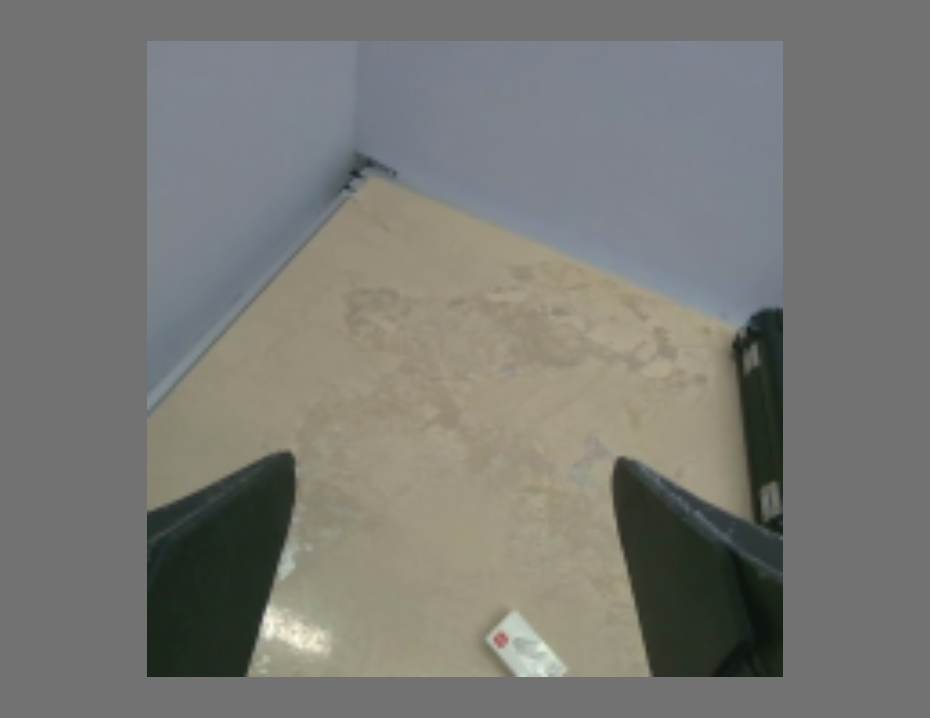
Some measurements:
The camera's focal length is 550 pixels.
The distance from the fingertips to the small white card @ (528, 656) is 28 cm.
